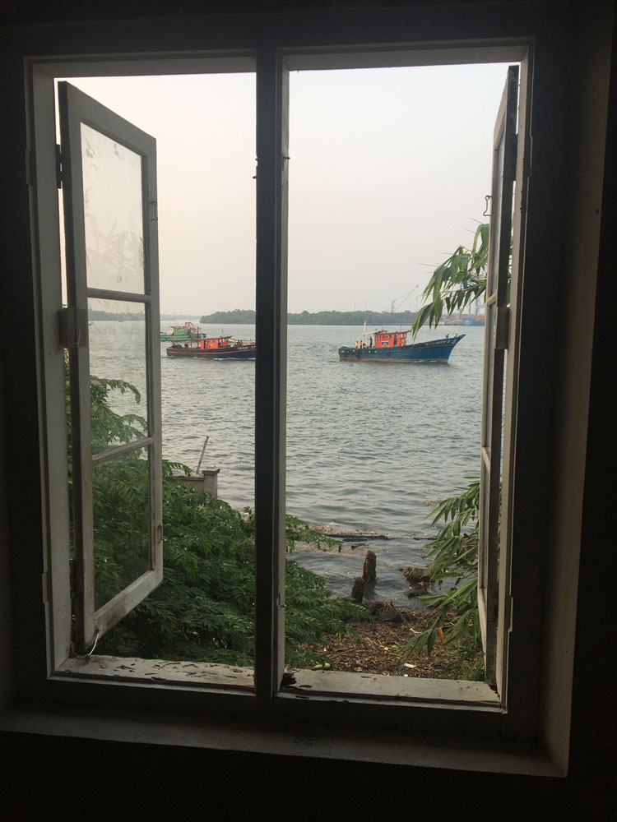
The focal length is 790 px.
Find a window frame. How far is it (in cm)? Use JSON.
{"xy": [275, 360], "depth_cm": 147.3}
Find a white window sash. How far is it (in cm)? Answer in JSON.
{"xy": [494, 366], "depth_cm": 150.0}
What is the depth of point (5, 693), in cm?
149.1
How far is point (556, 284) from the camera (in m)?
1.45
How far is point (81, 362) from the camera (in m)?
1.53
